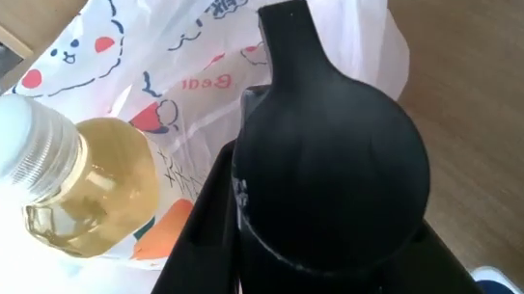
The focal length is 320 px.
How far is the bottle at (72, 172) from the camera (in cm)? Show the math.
Actual span ≈ 6.1 cm
Edge pixels: (39, 239), (100, 118)
Apparent span = √((100 - 39)² + (239 - 118)²) = 136 px
Distance = focal length · actual span / apparent span = 320 · 6.1 / 136 = 14.4 cm
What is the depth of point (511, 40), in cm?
26.9
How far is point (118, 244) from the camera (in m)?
0.153
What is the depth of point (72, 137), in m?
0.126
